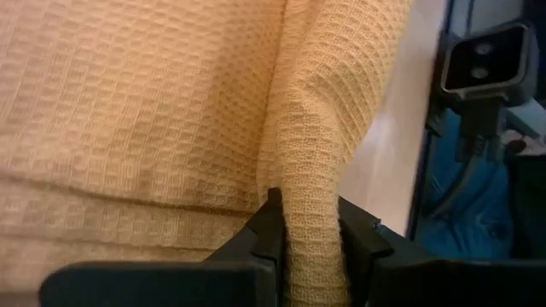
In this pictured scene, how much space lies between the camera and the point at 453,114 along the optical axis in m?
0.218

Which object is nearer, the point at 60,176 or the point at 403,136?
the point at 60,176

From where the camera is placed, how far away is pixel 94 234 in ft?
0.286

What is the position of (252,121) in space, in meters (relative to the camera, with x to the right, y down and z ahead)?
(-0.010, -0.015, 0.119)

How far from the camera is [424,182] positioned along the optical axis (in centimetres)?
20.0

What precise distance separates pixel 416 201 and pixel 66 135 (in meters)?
0.204

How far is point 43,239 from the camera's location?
3.16 inches

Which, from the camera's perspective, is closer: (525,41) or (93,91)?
(93,91)

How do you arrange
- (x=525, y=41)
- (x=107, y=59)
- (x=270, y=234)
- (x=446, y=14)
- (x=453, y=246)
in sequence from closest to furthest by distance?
(x=270, y=234) < (x=107, y=59) < (x=525, y=41) < (x=446, y=14) < (x=453, y=246)

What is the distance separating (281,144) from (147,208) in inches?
2.06

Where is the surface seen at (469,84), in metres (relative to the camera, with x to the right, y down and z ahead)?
(0.135, -0.050, 0.190)

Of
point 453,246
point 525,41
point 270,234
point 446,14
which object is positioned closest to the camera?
point 270,234

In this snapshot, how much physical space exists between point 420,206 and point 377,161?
0.055 m

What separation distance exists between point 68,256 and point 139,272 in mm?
69

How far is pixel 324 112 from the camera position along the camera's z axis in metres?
0.090

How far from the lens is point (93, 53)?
88 mm

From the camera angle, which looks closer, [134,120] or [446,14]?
[134,120]

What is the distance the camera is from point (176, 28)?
10.1 centimetres

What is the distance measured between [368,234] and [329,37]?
0.068m

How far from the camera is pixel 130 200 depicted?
9.4 cm

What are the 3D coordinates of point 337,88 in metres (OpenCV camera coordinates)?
(0.021, -0.024, 0.095)

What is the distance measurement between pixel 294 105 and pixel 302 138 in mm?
12

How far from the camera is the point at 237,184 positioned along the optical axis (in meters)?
0.114
